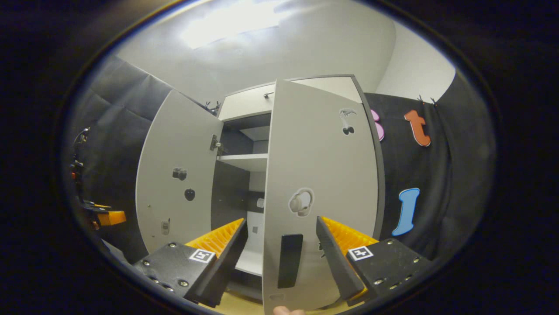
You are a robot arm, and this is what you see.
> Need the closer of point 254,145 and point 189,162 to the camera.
Point 189,162
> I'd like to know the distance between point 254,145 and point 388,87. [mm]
About 1959 mm
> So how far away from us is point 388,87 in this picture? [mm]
About 1231 mm
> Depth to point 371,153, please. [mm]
About 282 mm
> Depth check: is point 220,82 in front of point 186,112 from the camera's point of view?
No
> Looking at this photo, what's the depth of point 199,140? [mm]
About 373 mm
